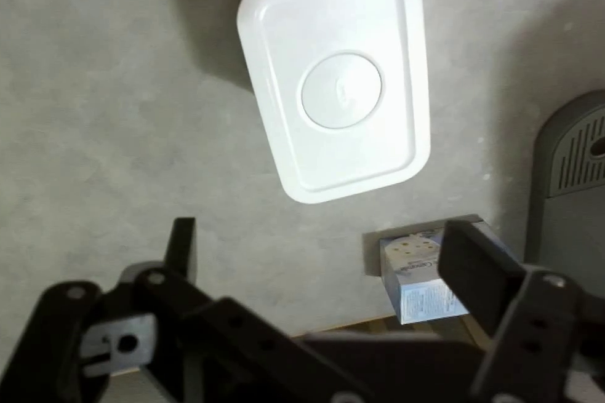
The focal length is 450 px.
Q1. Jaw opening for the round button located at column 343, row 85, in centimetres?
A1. 5 cm

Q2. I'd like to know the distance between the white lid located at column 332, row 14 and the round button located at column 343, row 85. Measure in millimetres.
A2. 45 mm

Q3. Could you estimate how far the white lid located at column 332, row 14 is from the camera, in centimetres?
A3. 26 cm

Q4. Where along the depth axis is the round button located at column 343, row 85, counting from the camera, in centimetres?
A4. 29 cm

